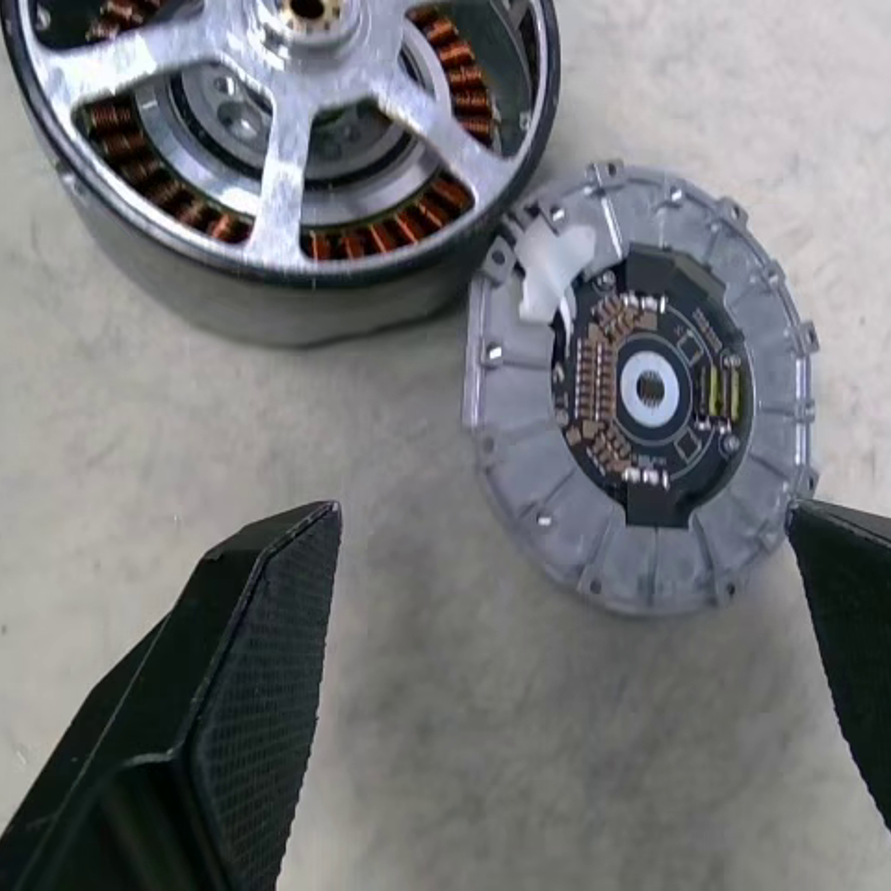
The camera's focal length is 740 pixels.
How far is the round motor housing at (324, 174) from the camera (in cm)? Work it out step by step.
Physical span ≈ 7.5 cm
Edges: (60, 174), (531, 174)
Span in the image = 531 - 60 = 471 px
Distance = focal length * physical span / span in the image = 740 * 7.5 / 471 = 11.8 cm
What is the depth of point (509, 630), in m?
0.142
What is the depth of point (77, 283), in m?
0.135
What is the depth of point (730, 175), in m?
0.187
